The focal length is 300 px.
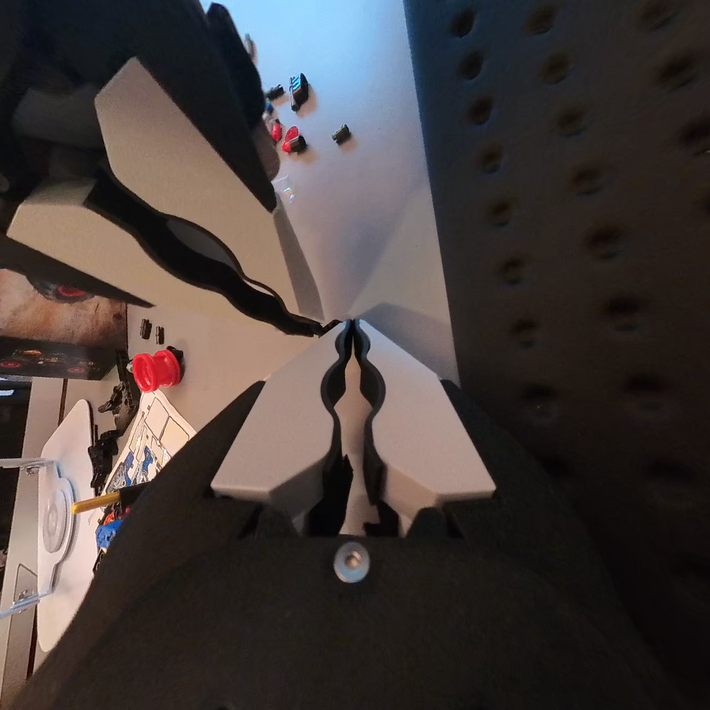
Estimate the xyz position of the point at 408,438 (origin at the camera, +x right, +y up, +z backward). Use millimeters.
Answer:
(14, -21, -76)

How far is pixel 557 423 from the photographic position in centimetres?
8.7

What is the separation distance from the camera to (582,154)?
0.303 ft

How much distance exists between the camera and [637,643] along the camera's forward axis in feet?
0.144

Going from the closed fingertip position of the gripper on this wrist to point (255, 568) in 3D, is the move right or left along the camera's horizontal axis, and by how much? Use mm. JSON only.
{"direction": "left", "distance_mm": 16}

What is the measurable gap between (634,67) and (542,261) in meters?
0.060

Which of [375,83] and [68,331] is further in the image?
[68,331]

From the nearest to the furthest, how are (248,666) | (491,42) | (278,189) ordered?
(248,666) → (491,42) → (278,189)

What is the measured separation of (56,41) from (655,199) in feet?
0.468

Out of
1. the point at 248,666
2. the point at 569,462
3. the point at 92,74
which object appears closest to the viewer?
the point at 248,666

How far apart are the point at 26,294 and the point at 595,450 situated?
39.3 cm

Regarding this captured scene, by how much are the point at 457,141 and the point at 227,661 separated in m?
0.157

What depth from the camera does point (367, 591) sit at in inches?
1.81

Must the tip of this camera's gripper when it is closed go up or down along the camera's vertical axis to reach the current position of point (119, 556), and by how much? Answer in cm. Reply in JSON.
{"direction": "down", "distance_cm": 5.2}

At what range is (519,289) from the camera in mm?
97

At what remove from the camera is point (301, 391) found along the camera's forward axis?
91 mm

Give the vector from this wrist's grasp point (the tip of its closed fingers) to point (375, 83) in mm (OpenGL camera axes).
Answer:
(12, 138, -17)

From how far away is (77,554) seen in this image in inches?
11.66

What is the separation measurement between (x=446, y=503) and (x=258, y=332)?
16.4 centimetres

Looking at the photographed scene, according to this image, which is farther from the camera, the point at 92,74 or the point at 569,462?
the point at 569,462

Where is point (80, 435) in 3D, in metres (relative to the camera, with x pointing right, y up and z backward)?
(-0.307, -0.089, -0.332)

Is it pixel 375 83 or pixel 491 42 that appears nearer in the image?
pixel 491 42

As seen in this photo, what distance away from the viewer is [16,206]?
7.8 cm

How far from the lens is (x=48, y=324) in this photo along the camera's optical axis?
258 millimetres

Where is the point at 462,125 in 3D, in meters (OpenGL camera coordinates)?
(0.042, 0.089, -0.116)

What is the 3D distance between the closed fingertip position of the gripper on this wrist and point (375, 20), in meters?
0.183

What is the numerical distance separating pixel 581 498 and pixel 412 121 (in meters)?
0.176
